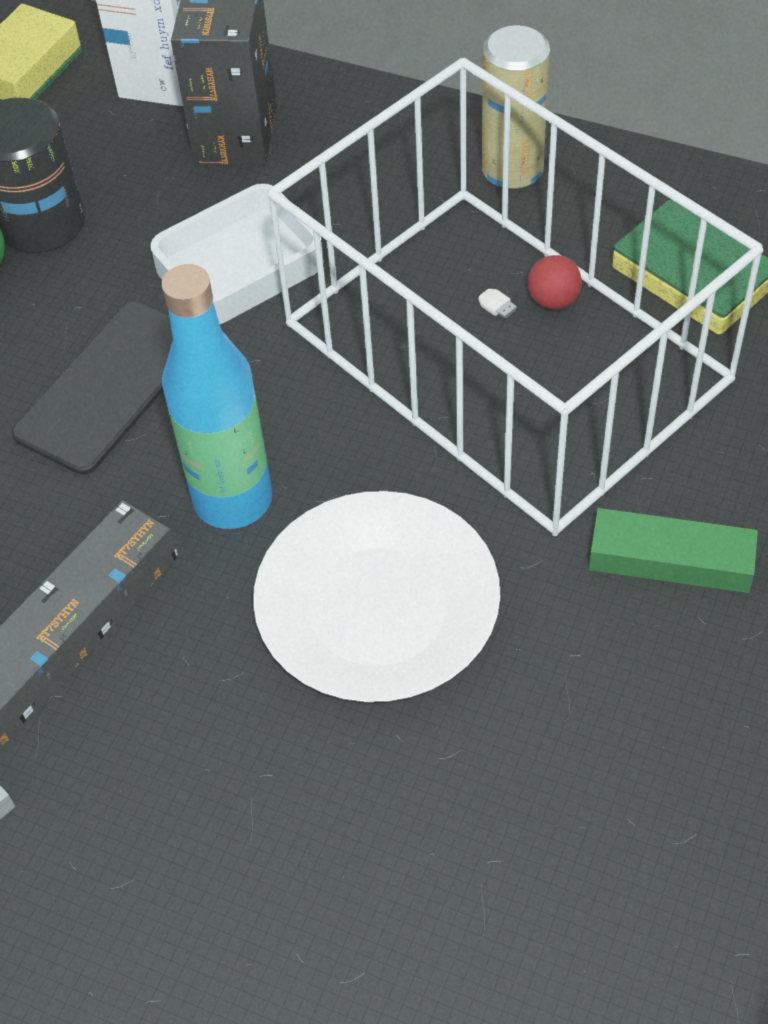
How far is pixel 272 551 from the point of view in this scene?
110.5 centimetres

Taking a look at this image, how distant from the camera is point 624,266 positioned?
49.63 inches

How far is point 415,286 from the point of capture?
1273 millimetres

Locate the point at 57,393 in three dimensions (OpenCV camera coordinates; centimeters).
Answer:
(-25.4, -9.2, 121.5)

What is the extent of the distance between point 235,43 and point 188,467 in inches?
15.00

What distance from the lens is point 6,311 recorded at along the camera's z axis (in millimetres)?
1278

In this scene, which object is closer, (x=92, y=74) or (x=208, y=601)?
(x=208, y=601)

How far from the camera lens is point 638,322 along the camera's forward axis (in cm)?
124.0

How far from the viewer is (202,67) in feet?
4.196

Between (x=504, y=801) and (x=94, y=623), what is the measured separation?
0.306 meters

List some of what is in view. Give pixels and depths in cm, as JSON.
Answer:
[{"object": "plug", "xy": [497, 303], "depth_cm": 124.8}, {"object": "block", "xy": [674, 550], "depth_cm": 108.9}]

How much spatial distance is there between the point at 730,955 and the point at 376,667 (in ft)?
0.970

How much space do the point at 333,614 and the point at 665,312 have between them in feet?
1.245

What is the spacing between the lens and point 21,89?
1.400m

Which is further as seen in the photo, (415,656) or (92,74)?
(92,74)

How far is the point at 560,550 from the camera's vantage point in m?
1.121

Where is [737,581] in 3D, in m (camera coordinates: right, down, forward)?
(0.246, 0.048, 1.085)

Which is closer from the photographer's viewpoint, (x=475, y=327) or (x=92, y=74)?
(x=475, y=327)
